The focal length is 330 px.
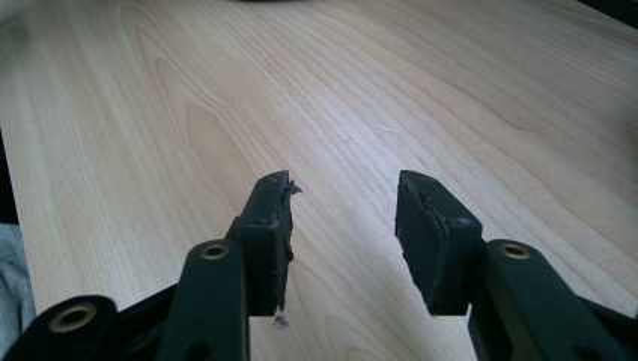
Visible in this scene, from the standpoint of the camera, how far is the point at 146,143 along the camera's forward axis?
0.207 m

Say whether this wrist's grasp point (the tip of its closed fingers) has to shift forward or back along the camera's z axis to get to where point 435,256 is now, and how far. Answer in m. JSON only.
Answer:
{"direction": "back", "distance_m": 0.037}

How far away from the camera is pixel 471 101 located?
0.567ft

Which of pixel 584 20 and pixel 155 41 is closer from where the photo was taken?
pixel 584 20

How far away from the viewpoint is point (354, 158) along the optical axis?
0.172m

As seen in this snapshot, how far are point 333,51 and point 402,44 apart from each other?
43 millimetres

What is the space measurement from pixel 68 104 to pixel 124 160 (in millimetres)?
84

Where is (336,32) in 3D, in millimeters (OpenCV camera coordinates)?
(12, -98, 216)

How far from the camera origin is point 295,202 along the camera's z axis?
0.168 metres

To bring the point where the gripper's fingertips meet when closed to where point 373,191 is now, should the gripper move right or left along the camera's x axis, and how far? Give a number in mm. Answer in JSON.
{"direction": "right", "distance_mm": 19}

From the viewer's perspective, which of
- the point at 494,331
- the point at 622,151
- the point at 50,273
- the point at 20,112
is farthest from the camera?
the point at 20,112

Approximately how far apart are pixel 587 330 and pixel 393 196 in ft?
0.362

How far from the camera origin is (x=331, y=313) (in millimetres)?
142

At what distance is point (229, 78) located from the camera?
217 mm

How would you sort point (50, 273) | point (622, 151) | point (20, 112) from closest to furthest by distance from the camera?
point (622, 151)
point (50, 273)
point (20, 112)

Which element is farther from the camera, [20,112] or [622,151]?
[20,112]

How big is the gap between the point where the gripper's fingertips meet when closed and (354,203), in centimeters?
5.0

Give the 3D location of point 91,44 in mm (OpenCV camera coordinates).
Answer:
(-188, -112, 268)

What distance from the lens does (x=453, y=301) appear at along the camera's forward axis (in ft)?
0.252

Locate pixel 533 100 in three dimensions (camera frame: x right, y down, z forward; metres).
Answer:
(0.110, -0.041, 0.166)

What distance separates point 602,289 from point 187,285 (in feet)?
0.496

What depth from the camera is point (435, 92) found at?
0.180 m

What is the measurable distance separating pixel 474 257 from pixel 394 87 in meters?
0.134

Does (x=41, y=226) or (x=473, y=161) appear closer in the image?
(x=473, y=161)

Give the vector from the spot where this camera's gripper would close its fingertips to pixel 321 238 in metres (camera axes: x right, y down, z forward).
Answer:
(-0.007, 0.021, 0.045)

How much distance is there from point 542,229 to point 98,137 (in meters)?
0.261

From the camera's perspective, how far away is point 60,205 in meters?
0.200
